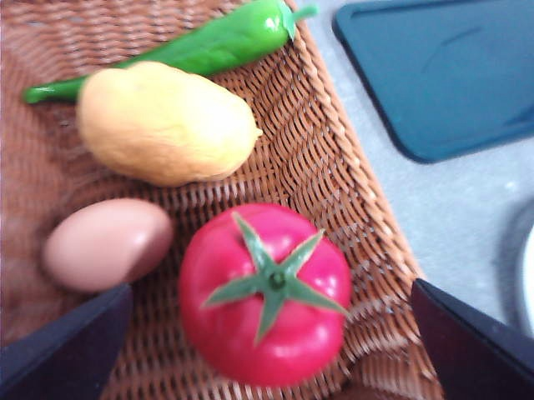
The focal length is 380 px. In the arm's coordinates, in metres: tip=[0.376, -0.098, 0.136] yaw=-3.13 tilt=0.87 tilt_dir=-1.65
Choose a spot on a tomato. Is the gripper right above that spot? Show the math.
Tomato: at (264, 293)
Spot straight below the gripper: (268, 311)
Gap right in the picture ≈ -0.001 m
Gap up in the picture ≈ 0.006 m
Picture right, in the arm's axes = (cos(yaw), sin(yaw)) = (cos(-3.13), sin(-3.13)) = (-1.000, -0.012)
Picture up, in the arm's axes = (-sin(yaw), cos(yaw)) = (0.012, -1.000)
Move = gap right × picture right + gap up × picture up = -0.001 × (-1.000, -0.012) + 0.006 × (0.012, -1.000) = (0.001, -0.006) m
Goal = tip + move = (0.376, -0.098) + (0.001, -0.006) = (0.377, -0.104) m
Length of the move = √(0.001² + (-0.006)²) = 0.006 m
Lined up (within 0.02 m)? 0.006 < 0.02, so yes
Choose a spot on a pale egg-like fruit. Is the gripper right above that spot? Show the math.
Pale egg-like fruit: at (106, 242)
Spot straight below the gripper: (268, 311)
Gap right in the picture ≈ -0.075 m
Gap up in the picture ≈ 0.037 m
Picture right, in the arm's axes = (cos(yaw), sin(yaw)) = (cos(-3.13), sin(-3.13)) = (-1.000, -0.012)
Picture up, in the arm's axes = (-sin(yaw), cos(yaw)) = (0.012, -1.000)
Move = gap right × picture right + gap up × picture up = -0.075 × (-1.000, -0.012) + 0.037 × (0.012, -1.000) = (0.075, -0.036) m
Goal = tip + move = (0.376, -0.098) + (0.075, -0.036) = (0.451, -0.134) m
Length of the move = √(0.075² + (-0.036)²) = 0.083 m
Lined up (within 0.02 m)? 0.083 ≥ 0.02, so no
